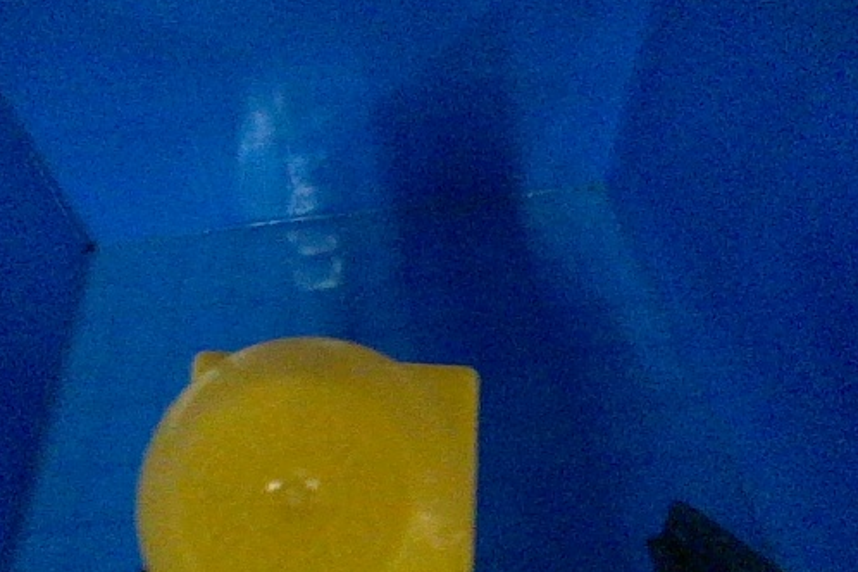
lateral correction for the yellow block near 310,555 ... left
